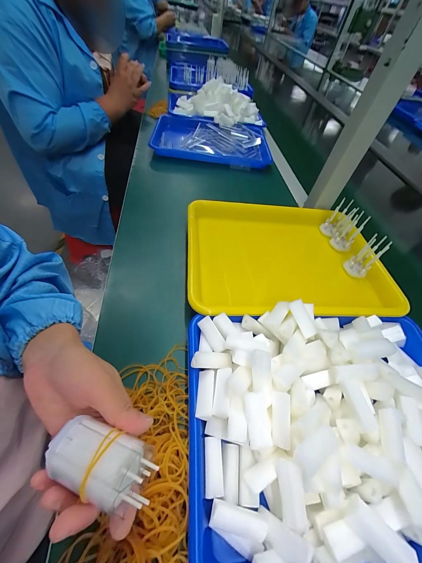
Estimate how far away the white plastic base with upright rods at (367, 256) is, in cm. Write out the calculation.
Endpoints: (346, 273), (387, 236)
True size ≈ 9.2 cm
Apparent size = √((387 − 346)² + (273 − 236)²) = 55 px
Focal length ≈ 230 px
Distance from the camera = focal length × true size / apparent size = 230 × 9.2 / 55 = 38.5 cm
